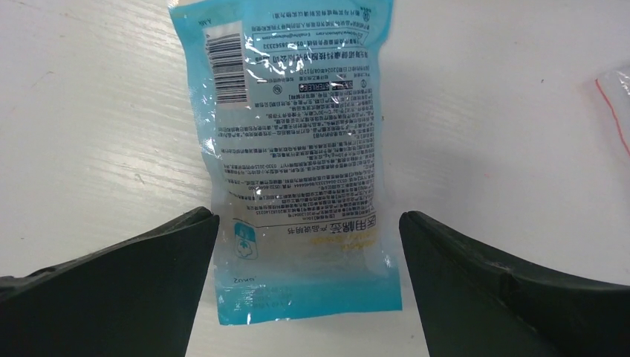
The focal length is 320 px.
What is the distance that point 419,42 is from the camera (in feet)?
0.472

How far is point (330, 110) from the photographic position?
132mm

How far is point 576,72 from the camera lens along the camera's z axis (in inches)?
5.93

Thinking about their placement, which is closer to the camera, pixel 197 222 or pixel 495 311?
pixel 495 311

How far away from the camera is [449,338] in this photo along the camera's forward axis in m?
0.098

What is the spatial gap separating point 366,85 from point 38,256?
0.604 ft

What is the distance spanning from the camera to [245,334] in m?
0.182

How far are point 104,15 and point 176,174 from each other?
74mm

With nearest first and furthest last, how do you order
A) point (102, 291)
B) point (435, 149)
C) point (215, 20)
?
point (102, 291) < point (215, 20) < point (435, 149)

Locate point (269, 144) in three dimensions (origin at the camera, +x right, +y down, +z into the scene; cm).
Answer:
(-1.8, -1.3, 13.3)

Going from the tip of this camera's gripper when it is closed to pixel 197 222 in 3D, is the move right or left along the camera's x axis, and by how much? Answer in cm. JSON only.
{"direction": "left", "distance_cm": 4.3}

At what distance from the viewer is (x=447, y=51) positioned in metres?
0.145

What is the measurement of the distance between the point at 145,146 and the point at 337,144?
0.090 m

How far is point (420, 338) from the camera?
188 millimetres

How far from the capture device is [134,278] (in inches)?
3.24

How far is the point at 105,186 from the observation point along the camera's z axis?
0.154 meters

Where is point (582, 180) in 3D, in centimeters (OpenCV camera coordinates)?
(14.1, 0.2, 16.6)

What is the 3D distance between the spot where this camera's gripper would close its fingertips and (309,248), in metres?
0.015

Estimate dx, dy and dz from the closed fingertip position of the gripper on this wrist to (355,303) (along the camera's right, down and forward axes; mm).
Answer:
(24, 46, 14)

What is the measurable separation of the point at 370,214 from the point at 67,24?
0.515 ft

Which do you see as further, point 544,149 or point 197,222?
point 544,149

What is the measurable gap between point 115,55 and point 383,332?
7.80 inches

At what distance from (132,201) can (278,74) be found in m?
0.097

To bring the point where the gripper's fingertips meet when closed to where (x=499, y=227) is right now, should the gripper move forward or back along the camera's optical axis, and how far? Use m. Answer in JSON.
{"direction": "forward", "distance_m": 0.022}

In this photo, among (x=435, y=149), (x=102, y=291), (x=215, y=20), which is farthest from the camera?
(x=435, y=149)

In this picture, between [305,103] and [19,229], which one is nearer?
[305,103]

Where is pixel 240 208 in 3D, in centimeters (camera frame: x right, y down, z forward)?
(-3.2, 1.4, 14.4)
